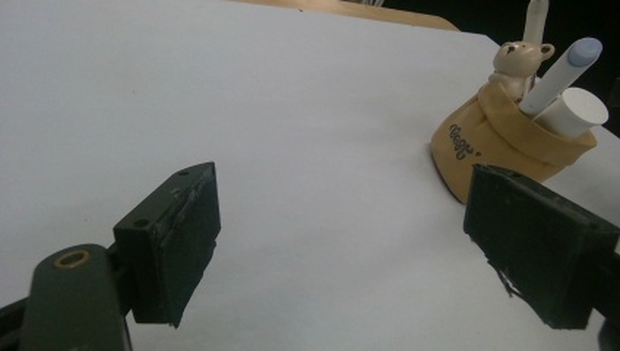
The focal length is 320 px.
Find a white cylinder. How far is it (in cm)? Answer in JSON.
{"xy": [578, 113], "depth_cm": 17.5}
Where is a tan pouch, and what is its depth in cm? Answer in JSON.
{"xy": [487, 135], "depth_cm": 21.3}
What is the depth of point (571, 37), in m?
0.921
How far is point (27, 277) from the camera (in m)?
0.122
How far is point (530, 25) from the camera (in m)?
0.216
